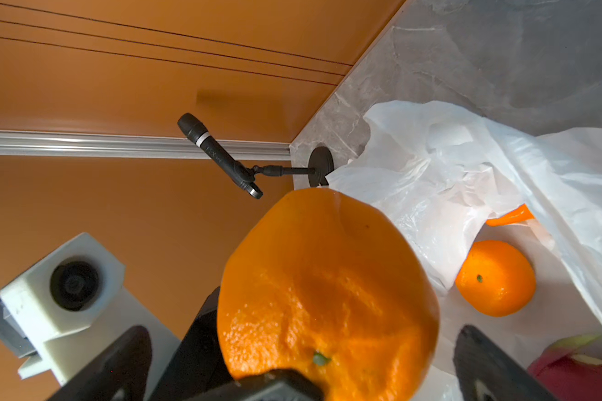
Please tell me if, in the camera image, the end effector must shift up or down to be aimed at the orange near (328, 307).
Up.
